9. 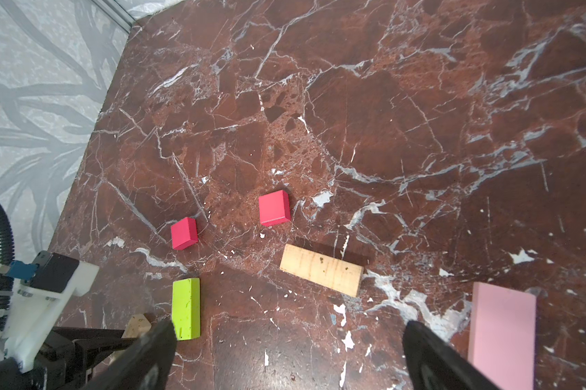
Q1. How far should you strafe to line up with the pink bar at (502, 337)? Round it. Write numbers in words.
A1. Fourteen centimetres right.

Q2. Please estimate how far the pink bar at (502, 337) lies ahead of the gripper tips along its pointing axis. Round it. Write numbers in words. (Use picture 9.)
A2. Three centimetres.

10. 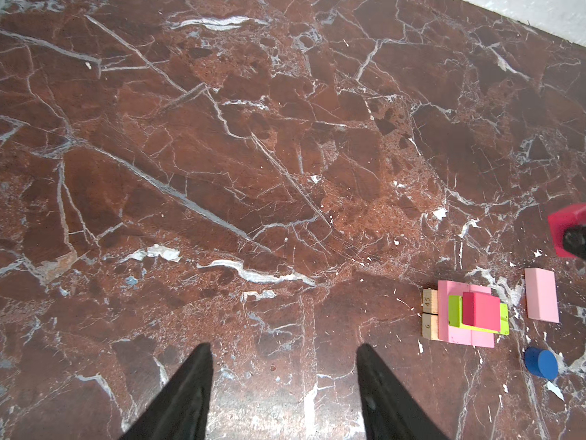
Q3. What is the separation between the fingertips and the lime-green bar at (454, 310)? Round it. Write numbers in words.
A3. Twenty-four centimetres.

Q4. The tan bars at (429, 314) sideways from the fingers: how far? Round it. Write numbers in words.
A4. Seventeen centimetres right.

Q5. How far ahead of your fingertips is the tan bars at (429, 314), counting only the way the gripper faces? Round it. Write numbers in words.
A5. Fourteen centimetres.

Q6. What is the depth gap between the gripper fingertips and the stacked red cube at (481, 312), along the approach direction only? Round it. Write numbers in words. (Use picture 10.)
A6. Eleven centimetres.

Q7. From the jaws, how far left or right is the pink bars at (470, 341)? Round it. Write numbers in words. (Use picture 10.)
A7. Twenty centimetres right.

